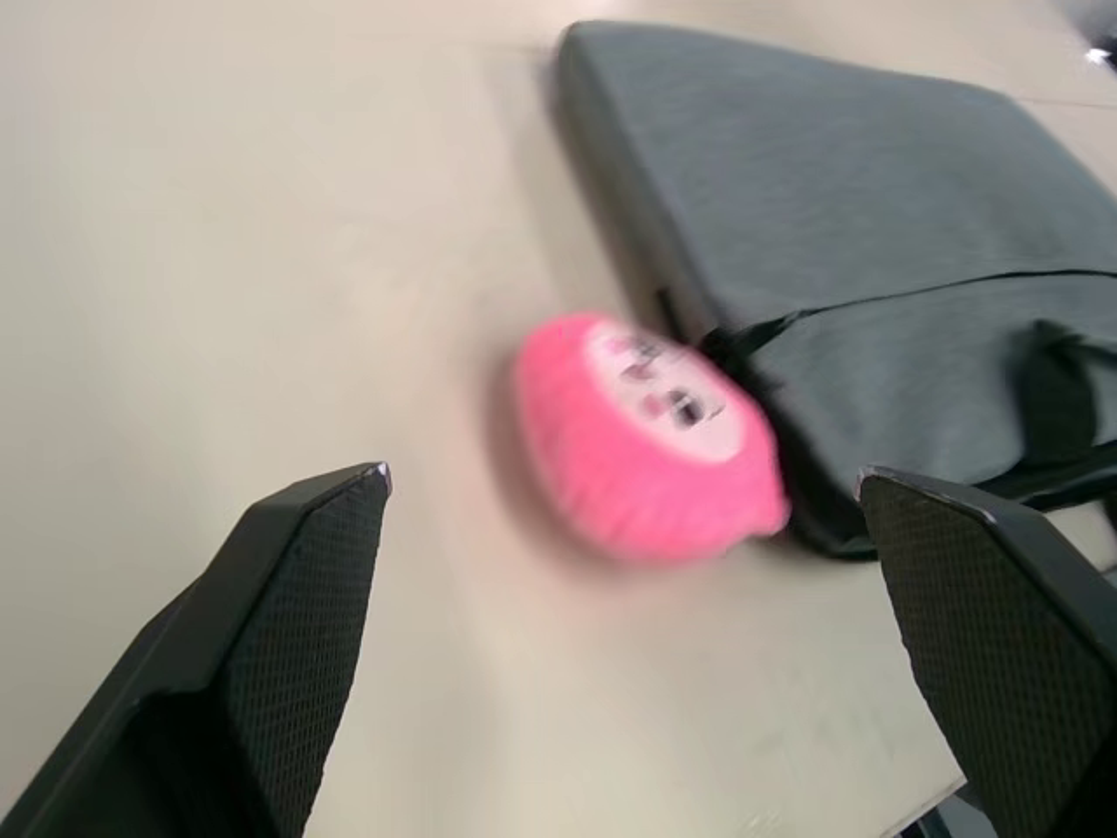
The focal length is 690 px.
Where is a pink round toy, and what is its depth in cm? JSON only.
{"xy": [643, 440], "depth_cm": 19.7}
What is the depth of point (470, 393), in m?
0.24
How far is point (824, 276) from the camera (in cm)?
28.2
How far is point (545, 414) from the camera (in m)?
0.21
